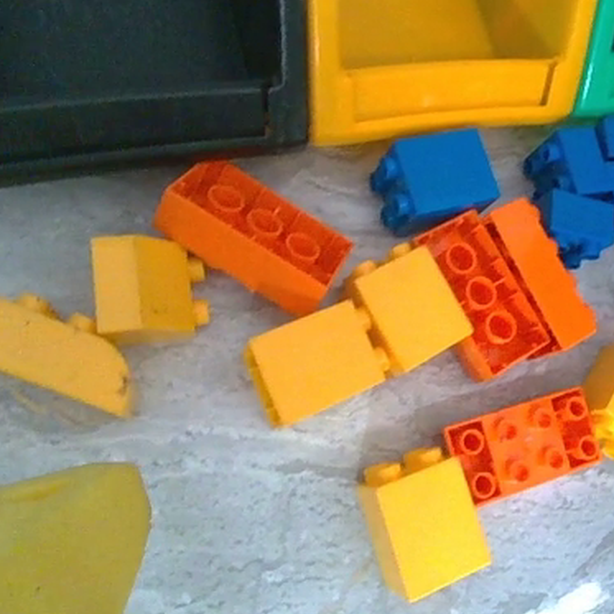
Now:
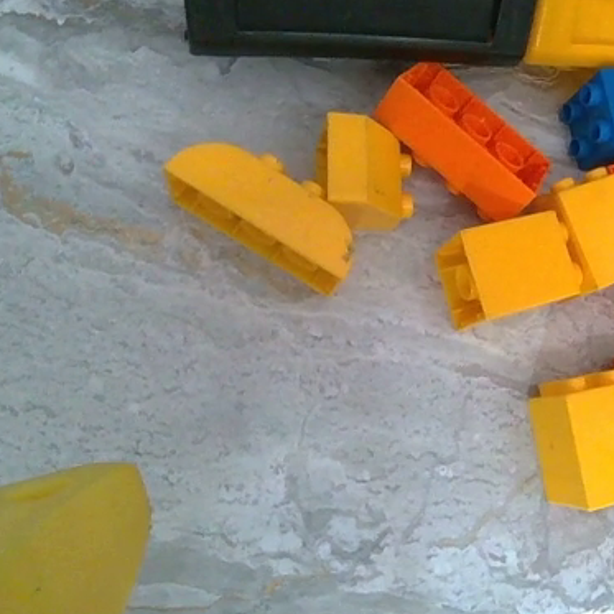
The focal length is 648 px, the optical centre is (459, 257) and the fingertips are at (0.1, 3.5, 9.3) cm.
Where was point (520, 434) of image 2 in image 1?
[351, 522]
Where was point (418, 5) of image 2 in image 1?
[180, 111]
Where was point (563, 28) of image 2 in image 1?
[343, 109]
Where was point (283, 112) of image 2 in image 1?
[63, 231]
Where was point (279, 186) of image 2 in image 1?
[37, 329]
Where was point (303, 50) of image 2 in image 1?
[61, 173]
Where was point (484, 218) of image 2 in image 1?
[287, 312]
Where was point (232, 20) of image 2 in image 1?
out of view
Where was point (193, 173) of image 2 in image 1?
out of view
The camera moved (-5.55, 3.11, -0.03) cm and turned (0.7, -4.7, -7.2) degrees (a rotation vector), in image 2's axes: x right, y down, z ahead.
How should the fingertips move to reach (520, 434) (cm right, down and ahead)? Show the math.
In image 1: (351, 522)
Lens distortion: small
Corrected for the turn = (351, 522) rotated by (-0.7, 4.7, 7.2) degrees = (372, 516)
Shift in x = 372 - 520 = -148 px
Pixels from centre = 372 - 459 = -87 px
Depth = (focal length * move right - pixels from centre * move ahead) / shift = (648 * (-5.55) - (-87) * (-0.03)) / (-148) = (-3596.4 - 2.61) / (-148) = -3599.01 / (-148) = 24.3 cm
Right of the camera = (x - centre x) * depth / focal length = (520 - 459) * 24.3 / 648 = 2.3 cm
Down from the camera = (y - centre y) * depth / focal length = (434 - 257) * 24.3 / 648 = 6.6 cm
Offset = (right, down, depth) - fingertips = (2.3, 6.6, 24.3) - (0.1, 3.5, 9.3) = (2.2, 3.1, 15.0) cm
Would closing now pinch that exact spot? no
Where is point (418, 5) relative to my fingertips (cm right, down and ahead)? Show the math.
In image 1: (180, 111)
Lens distortion: small
Corrected for the turn = (180, 111) rotated by (-0.7, 4.7, 7.2) degrees = (261, 94)
Shift in x = 261 - 418 = -157 px
Pixels from centre = 261 - 459 = -198 px
Depth = (focal length * move right - pixels from centre * move ahead) / shift = (648 * (-5.55) - (-198) * (-0.03)) / (-157) = (-3596.4 - 5.94) / (-157) = -3602.34 / (-157) = 22.9 cm
Right of the camera = (x - centre x) * depth / focal length = (418 - 459) * 22.9 / 648 = -1.4 cm
Down from the camera = (y - centre y) * depth / focal length = (5 - 257) * 22.9 / 648 = -8.9 cm
Offset = (right, down, depth) - fingertips = (-1.4, -8.9, 22.9) - (0.1, 3.5, 9.3) = (-1.5, -12.4, 13.6) cm
Would closing now pinch that exact spot? no
